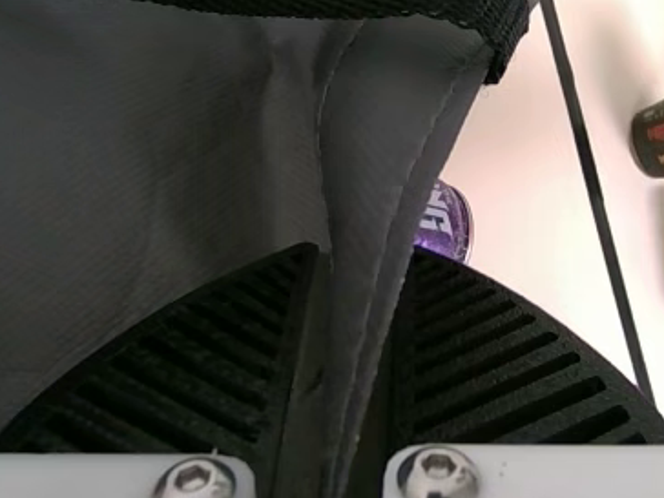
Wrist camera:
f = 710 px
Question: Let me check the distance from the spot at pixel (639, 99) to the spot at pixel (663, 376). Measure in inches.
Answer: Taking depth into account, the spot at pixel (639, 99) and the spot at pixel (663, 376) are 9.3 inches apart.

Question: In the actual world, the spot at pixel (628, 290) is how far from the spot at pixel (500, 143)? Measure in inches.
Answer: The spot at pixel (628, 290) and the spot at pixel (500, 143) sit about 6.5 inches from each other.

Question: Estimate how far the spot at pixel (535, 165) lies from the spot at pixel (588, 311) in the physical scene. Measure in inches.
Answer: From the spot at pixel (588, 311) to the spot at pixel (535, 165) it is 4.5 inches.

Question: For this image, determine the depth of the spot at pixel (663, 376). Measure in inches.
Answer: The camera is separated from the spot at pixel (663, 376) by 21.4 inches.

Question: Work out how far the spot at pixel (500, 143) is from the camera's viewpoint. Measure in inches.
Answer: From the look of it, the spot at pixel (500, 143) is 18.9 inches from the camera.

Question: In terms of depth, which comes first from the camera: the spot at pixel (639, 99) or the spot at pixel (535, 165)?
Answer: Of the spot at pixel (639, 99) and the spot at pixel (535, 165), nearest the camera position is the spot at pixel (535, 165).

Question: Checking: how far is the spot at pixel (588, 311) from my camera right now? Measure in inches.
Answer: The depth of the spot at pixel (588, 311) is 19.9 inches.

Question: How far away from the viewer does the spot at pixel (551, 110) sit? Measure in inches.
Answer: The camera's distance to the spot at pixel (551, 110) comes out to 20.3 inches.

